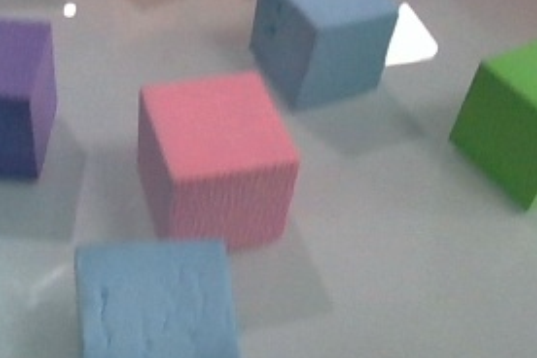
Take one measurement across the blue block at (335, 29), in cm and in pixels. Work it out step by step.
Real size ≈ 9.1 cm
Opposite edges: (249, 46), (398, 17)
Size in pixels = √((398 - 249)² + (46 - 17)²) = 152 px
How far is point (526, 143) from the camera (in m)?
0.391
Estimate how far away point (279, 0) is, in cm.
43.8
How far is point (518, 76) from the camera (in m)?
0.391
